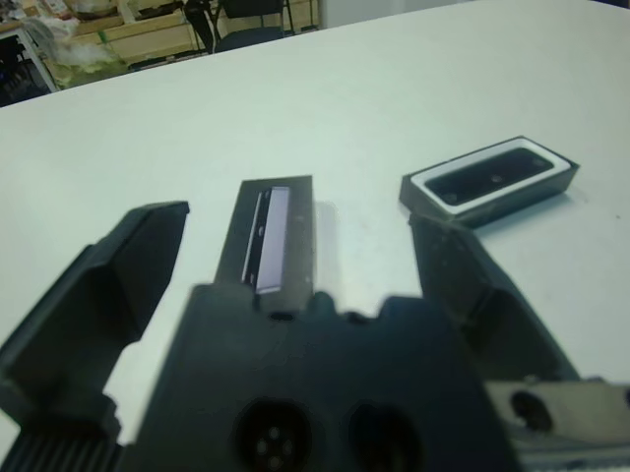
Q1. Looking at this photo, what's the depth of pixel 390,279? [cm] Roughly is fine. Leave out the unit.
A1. 16

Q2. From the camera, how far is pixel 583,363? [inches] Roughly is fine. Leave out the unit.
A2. 5

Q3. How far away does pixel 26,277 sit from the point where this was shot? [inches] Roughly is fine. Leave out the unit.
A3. 8

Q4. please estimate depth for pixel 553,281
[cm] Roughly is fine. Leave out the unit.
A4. 15

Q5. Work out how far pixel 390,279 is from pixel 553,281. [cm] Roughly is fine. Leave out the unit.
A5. 8

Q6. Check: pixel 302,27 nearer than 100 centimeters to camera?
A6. no

